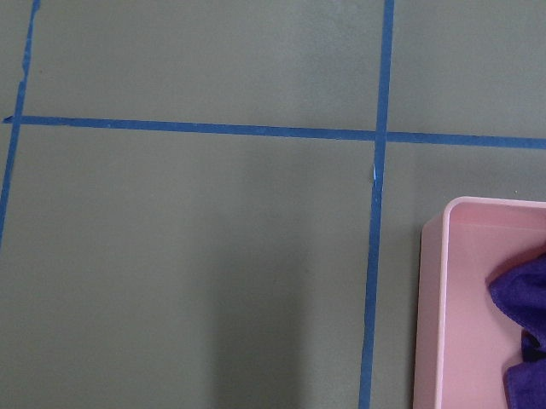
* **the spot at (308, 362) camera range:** 37.8 cm
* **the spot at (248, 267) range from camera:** 39.5 cm
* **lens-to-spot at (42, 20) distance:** 45.7 cm
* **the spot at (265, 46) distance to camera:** 41.9 cm
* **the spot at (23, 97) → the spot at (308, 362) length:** 42.6 cm
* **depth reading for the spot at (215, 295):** 39.5 cm
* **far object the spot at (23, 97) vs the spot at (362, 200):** the spot at (23, 97)
